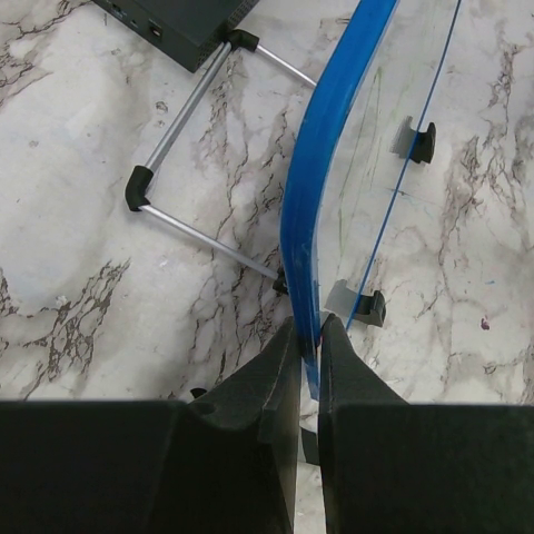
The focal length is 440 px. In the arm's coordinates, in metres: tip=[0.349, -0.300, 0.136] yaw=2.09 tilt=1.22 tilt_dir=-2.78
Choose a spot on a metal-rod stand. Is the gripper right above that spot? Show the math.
Metal-rod stand: pixel (238, 39)
Going straight down, the gripper lands at: (240, 363)
Offset right in the picture ≈ -0.020 m
Offset up in the picture ≈ 0.217 m
Picture right, in the arm's axes = (cos(yaw), sin(yaw)) = (cos(2.09), sin(2.09)) = (-0.496, 0.868)
Picture up, in the arm's axes = (-sin(yaw), cos(yaw)) = (-0.868, -0.496)
Move = offset right × picture right + offset up × picture up = -0.020 × (-0.496, 0.868) + 0.217 × (-0.868, -0.496) = (-0.178, -0.125) m
Goal = tip + move = (0.349, -0.300) + (-0.178, -0.125) = (0.171, -0.425) m
Length of the move = √((-0.178)² + (-0.125)²) = 0.218 m
Lined up (within 0.02 m)? 0.218 ≥ 0.02, so no
